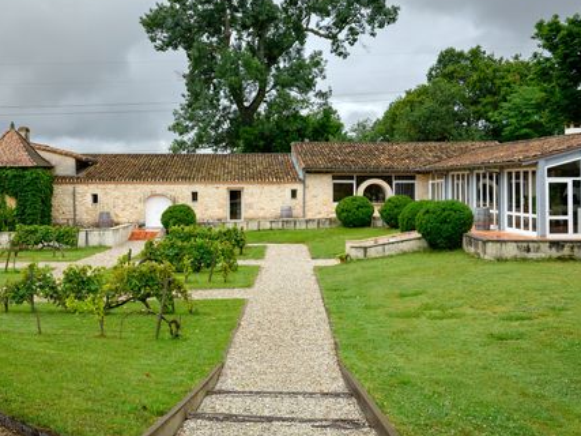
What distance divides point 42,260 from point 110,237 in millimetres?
5773

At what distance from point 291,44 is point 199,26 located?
658 cm

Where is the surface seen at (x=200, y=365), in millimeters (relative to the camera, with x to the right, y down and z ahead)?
(-1321, 2152, 9290)

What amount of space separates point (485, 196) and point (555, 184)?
19.8ft

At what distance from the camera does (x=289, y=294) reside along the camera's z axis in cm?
1591

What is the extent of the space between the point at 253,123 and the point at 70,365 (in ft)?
120

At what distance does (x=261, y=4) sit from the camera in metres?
42.0

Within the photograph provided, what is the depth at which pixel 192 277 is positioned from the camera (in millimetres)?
19150

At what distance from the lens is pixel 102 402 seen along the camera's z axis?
22.0ft

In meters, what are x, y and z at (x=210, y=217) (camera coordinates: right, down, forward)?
(-4.56, -0.04, 35.47)

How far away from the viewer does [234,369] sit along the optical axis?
945cm

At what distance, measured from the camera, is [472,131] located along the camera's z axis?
5066 cm

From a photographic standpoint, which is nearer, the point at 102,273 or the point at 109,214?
the point at 102,273

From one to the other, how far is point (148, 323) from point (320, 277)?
7.22 metres

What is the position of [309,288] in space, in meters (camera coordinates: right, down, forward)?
(0.48, 1.84, 16.95)

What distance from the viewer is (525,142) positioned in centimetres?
2761

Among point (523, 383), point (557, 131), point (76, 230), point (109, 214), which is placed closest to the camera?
point (523, 383)

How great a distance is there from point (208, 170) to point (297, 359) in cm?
2690

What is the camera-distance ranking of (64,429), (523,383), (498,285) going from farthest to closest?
(498,285)
(523,383)
(64,429)

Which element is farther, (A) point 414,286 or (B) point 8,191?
(B) point 8,191

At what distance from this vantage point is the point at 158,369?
344 inches

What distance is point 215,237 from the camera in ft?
72.1

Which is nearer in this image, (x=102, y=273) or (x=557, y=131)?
(x=102, y=273)
